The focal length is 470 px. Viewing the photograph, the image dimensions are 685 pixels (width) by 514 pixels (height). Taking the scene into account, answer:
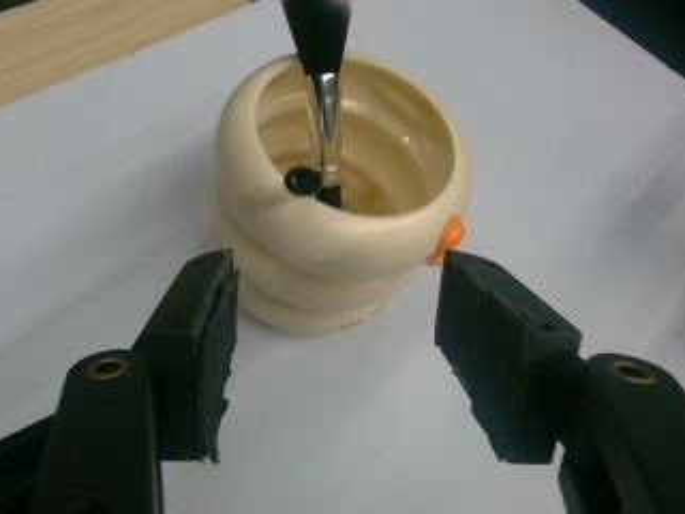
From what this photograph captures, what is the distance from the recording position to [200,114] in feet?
0.919

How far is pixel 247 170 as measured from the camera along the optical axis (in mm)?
157

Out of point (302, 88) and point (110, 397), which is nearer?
point (110, 397)

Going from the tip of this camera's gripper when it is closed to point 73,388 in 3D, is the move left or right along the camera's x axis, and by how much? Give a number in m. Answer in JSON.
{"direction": "left", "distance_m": 0.035}

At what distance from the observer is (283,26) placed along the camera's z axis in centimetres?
33.7

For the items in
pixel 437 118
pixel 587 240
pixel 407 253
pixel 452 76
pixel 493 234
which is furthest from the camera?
pixel 452 76

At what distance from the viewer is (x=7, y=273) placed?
8.14 inches

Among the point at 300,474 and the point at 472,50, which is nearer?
the point at 300,474

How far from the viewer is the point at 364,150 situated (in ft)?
0.772

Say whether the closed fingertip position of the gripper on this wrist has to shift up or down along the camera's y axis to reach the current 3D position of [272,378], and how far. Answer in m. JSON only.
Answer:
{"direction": "down", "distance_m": 0.051}

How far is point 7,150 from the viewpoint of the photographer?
0.234 metres

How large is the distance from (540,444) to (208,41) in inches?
12.49

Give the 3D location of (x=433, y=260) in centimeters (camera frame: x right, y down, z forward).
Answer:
(3.3, 0.1, 17.8)

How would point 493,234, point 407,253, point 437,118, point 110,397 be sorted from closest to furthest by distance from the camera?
1. point 110,397
2. point 407,253
3. point 437,118
4. point 493,234

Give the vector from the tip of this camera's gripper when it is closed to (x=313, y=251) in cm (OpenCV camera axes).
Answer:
(-0.9, -0.9, 4.5)

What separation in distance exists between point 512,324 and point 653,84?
0.454 metres

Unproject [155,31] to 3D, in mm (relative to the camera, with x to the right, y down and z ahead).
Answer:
(-138, -167, 330)

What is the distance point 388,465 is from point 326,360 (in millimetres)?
56

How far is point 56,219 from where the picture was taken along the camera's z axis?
22.5 centimetres

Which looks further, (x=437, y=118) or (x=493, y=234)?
(x=493, y=234)

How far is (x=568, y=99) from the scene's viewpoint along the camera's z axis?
38.7 centimetres

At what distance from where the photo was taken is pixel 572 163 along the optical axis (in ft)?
1.161

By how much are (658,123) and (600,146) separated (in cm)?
7.6

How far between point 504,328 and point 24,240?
0.753ft

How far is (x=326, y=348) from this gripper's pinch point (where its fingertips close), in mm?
129

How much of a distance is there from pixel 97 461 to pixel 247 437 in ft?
0.551

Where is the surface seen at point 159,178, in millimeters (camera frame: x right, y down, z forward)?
(-103, -44, 252)
